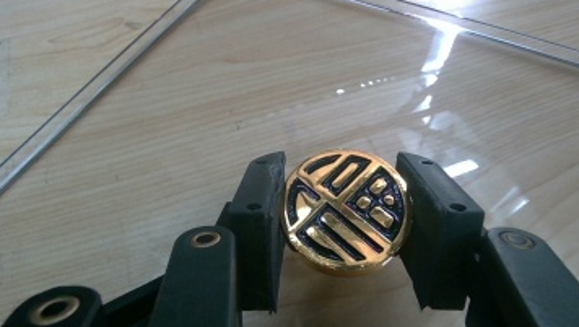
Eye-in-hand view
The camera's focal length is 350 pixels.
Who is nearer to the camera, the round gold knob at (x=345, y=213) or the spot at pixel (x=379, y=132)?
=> the round gold knob at (x=345, y=213)
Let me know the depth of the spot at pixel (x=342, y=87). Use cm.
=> 15.4 cm
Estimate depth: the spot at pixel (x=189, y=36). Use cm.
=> 17.8 cm
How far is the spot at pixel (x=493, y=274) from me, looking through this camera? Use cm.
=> 6.2 cm
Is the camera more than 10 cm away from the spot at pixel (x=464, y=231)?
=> no
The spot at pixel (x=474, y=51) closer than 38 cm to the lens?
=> yes
